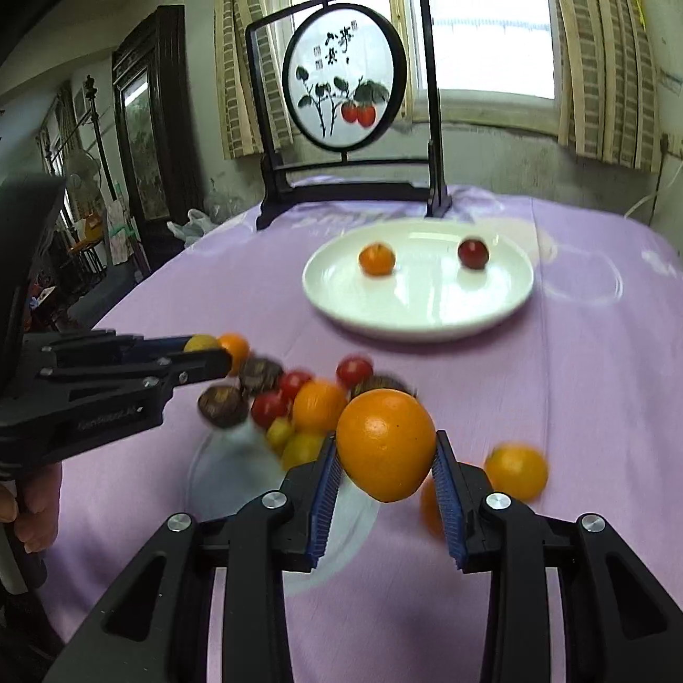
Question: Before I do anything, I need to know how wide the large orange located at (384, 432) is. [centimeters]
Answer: ~3.5cm

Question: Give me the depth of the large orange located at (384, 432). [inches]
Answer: ~3.9in

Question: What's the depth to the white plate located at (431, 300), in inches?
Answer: ~13.2in

